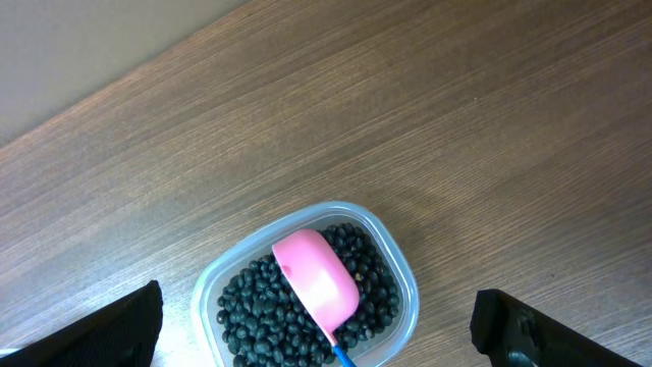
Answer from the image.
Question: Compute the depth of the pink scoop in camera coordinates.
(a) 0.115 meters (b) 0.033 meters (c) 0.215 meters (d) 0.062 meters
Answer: (c) 0.215 meters

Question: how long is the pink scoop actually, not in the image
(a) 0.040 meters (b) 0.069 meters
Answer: (b) 0.069 meters

